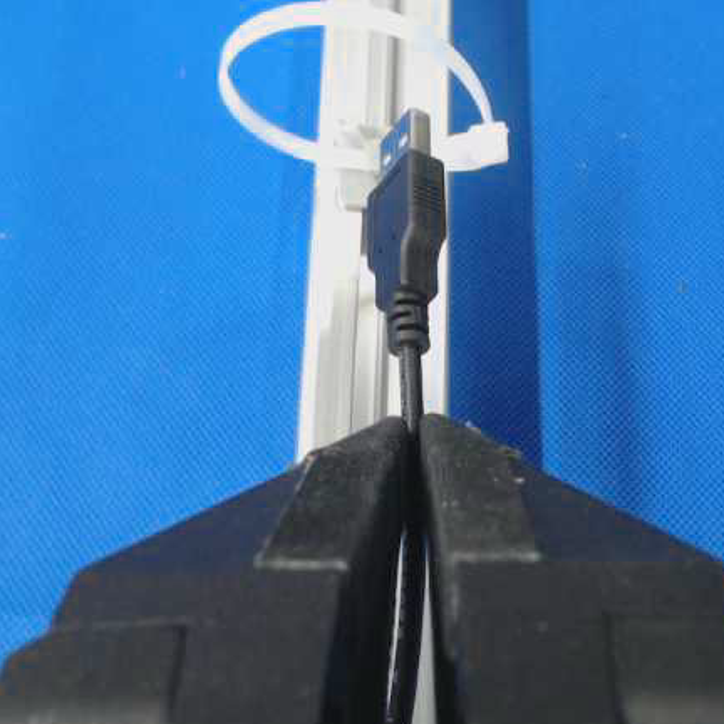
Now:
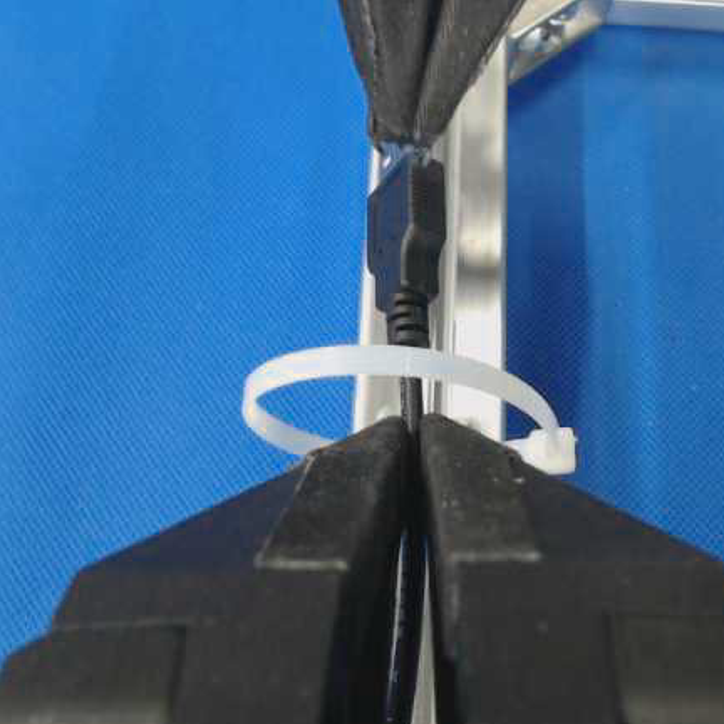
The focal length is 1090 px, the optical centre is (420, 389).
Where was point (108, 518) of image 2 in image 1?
[118, 248]
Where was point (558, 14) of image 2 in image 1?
out of view
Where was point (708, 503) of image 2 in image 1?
[632, 228]
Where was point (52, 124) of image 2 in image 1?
out of view
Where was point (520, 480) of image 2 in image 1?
on the gripper
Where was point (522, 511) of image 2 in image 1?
on the gripper
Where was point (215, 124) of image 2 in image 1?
out of view
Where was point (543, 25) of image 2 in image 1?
out of view
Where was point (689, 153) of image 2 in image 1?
out of view
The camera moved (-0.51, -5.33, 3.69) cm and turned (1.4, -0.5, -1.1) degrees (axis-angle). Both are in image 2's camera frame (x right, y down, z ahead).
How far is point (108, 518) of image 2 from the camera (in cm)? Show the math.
Match in image 1: (118, 248)
Lens distortion: small
With the camera's turn undone = (118, 248) rotated by (-1.4, 0.5, 1.1) degrees = (132, 270)
Parallax in y = 270 - 518 = -248 px
Pixels from centre = 270 - 389 = -119 px
Depth = (focal length × move down - pixels from centre × move ahead) / parallax = (1090 × (-5.33) - (-119) × 3.69) / (-248) = (-5809.7 - (-439.11)) / (-248) = -5370.59 / (-248) = 21.7 cm
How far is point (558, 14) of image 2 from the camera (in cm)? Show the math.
Match in image 1: out of view, so can't triangulate
Depth ≈ 24.3 cm
